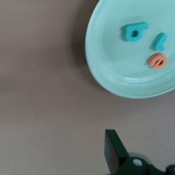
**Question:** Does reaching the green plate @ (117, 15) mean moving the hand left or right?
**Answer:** The green plate @ (117, 15)? right.

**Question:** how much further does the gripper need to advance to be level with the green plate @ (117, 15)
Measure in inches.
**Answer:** Around 4.3 in forward.

